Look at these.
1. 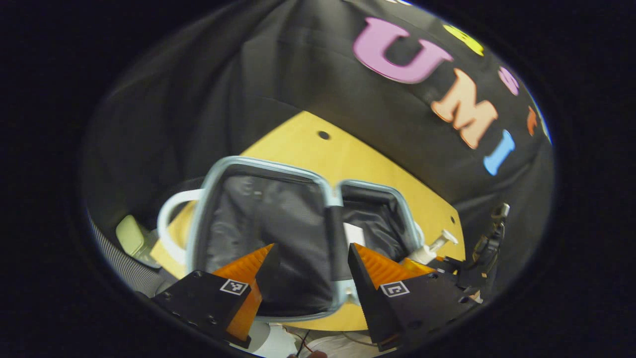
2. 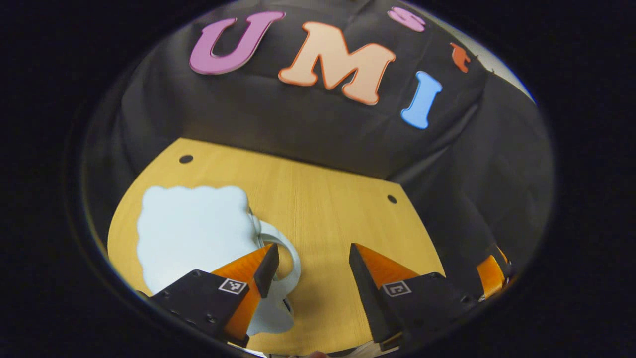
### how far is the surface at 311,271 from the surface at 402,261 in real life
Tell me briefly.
Just about 29.4cm.

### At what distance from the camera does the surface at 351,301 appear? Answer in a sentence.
The depth is 25.9cm.

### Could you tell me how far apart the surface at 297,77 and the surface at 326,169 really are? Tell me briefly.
Around 40.8cm, point to point.

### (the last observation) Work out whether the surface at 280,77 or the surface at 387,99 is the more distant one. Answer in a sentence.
The surface at 387,99 is further away.

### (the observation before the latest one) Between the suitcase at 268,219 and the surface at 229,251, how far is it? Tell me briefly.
Looks like 9.7cm.

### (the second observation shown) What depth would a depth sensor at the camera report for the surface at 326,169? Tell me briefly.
64.1cm from the camera.

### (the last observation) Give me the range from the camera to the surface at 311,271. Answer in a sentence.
That's 30.5cm.

